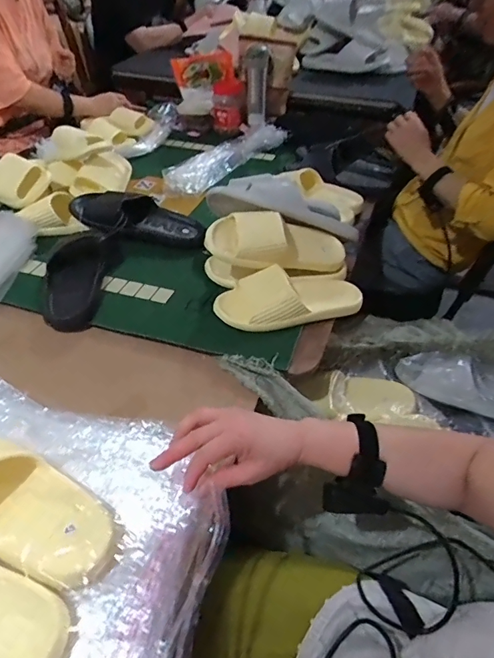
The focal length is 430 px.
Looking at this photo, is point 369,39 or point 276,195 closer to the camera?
point 276,195

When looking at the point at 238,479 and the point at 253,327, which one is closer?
the point at 238,479

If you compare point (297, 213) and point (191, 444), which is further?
point (297, 213)

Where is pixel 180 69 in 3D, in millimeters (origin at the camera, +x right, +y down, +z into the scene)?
(-216, -844, 1411)

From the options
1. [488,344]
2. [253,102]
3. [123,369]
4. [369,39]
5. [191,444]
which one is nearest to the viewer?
[191,444]

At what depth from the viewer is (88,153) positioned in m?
1.03

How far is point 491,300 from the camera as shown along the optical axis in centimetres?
205.4

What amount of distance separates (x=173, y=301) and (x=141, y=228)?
0.22m

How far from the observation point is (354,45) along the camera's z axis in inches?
68.94

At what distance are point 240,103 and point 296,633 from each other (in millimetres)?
1416

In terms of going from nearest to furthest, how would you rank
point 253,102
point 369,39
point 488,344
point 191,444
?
point 191,444, point 488,344, point 253,102, point 369,39

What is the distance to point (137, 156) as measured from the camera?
1307 millimetres

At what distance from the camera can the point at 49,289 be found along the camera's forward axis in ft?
2.55

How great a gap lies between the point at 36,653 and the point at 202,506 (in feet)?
0.61

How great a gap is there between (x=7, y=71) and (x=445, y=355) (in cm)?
142.0

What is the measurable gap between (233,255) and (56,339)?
31.6 cm

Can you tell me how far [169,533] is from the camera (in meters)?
0.46

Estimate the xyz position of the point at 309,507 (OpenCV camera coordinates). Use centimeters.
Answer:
(9.5, 27.1, 65.8)

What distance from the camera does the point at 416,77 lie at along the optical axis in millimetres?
1209

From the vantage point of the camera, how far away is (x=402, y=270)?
1.20 m

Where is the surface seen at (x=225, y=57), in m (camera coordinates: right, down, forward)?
(-0.064, -0.828, 1.323)

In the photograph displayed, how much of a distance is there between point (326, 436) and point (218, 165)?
0.92 metres

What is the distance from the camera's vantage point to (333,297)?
0.76 m
